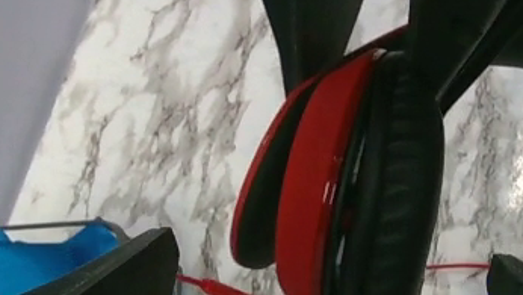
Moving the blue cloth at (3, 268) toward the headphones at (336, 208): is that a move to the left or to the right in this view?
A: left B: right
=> B
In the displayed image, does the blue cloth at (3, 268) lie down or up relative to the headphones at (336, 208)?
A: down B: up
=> A
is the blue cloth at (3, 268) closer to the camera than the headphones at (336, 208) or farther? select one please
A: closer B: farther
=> B
